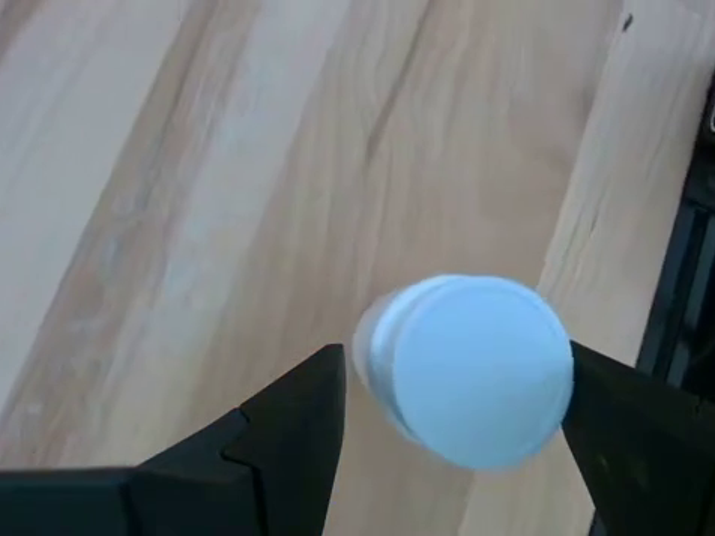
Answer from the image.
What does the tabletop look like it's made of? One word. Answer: Wood
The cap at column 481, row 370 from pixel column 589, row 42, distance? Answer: Close to 5.6 in.
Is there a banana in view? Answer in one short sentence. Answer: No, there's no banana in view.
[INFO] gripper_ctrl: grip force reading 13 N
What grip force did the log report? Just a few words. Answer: 13 N grip force
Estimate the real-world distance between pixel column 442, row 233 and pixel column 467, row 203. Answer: About 0.5 in.
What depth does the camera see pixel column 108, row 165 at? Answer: It's about 6.1 in away.
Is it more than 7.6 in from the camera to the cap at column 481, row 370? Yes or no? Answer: No.
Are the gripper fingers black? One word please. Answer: Yes
